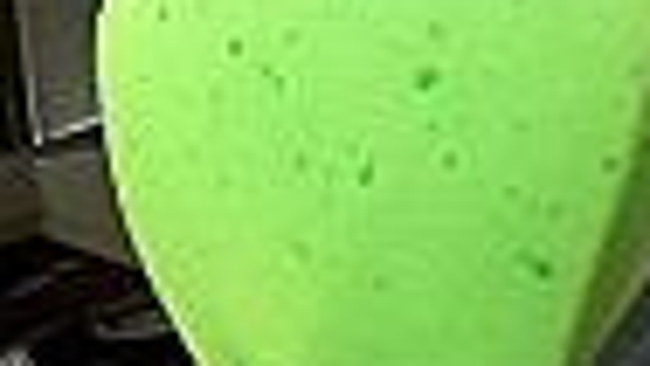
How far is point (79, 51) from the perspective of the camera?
47.4 cm

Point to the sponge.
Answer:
(404, 148)

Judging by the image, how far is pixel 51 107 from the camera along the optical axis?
47.9cm

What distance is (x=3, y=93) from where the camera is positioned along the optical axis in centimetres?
46.2

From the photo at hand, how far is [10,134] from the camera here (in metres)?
0.458
